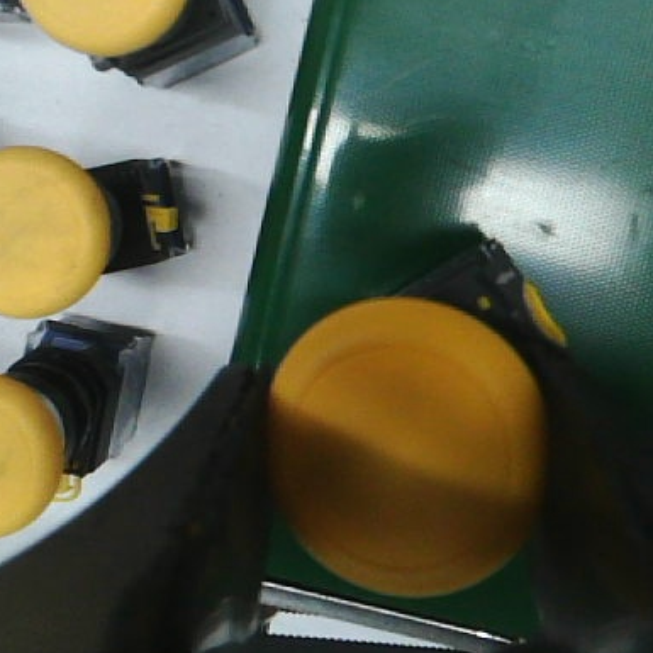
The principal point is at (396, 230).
Write the position of the yellow button relative to the camera as x, y, z, in mm, using the axes x right, y down, z forward.
Answer: (1, 27, 105)
